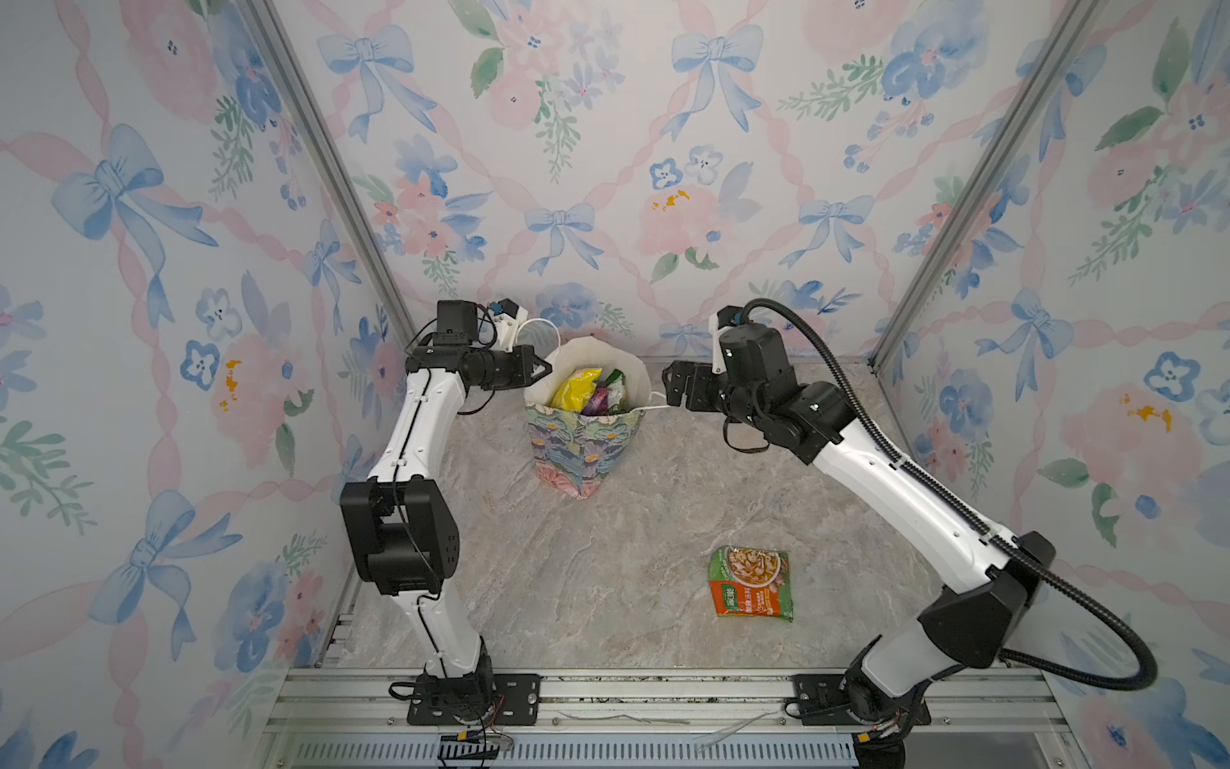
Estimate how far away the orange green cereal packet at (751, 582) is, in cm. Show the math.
Opposite edges: (749, 616), (753, 549)
True size ≈ 11.8 cm
Size in pixels = √((753 - 749)² + (616 - 549)²) = 67 px
Focal length ≈ 480 px
Depth = focal length · true size / size in pixels = 480 · 11.8 / 67 = 84.5 cm
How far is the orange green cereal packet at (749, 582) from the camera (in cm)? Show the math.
Opposite edges: (708, 579), (790, 584)
True size ≈ 14.7 cm
Size in pixels = √((790 - 708)² + (584 - 579)²) = 82 px
Depth = focal length · true size / size in pixels = 480 · 14.7 / 82 = 86.0 cm
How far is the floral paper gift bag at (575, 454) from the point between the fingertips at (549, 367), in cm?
16.5
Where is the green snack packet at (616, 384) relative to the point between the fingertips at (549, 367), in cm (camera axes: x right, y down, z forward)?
12.1, 2.7, 6.7
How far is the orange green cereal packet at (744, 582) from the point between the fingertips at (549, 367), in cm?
52.5
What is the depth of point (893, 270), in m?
1.069
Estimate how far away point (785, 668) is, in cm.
79.4
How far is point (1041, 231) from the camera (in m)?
0.799
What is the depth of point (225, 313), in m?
0.633
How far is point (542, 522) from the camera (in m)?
0.950
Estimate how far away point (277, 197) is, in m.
0.765
